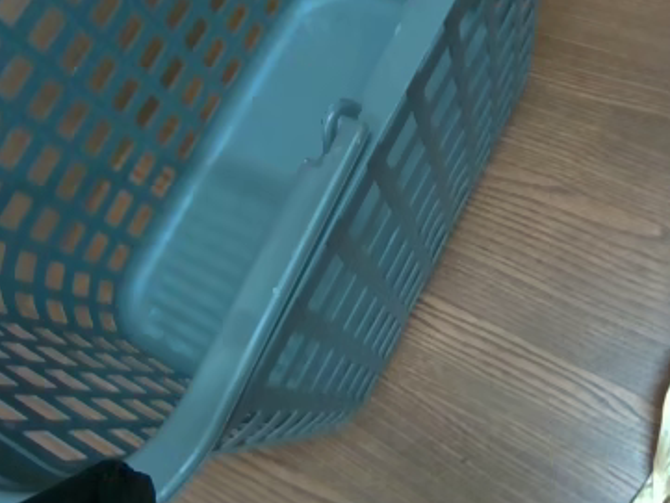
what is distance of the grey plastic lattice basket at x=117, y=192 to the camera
Approximately 48.5cm
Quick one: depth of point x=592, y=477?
Approximately 37.9cm
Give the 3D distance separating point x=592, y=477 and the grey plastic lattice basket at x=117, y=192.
Approximately 40.1cm
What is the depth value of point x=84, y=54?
Approximately 43.2cm
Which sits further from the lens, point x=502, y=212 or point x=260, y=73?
Point x=260, y=73
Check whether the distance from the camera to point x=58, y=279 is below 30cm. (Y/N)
N
